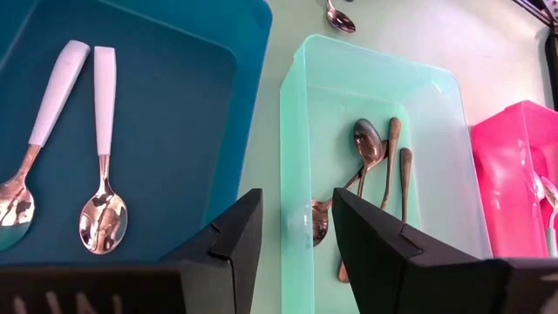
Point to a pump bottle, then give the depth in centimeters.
I don't see the pump bottle anywhere in the frame.
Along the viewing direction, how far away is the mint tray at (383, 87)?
In camera coordinates, the mint tray at (383, 87) has a depth of 31.5cm.
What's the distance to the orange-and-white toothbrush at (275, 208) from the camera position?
I can't answer that: there isn't an orange-and-white toothbrush in the photo.
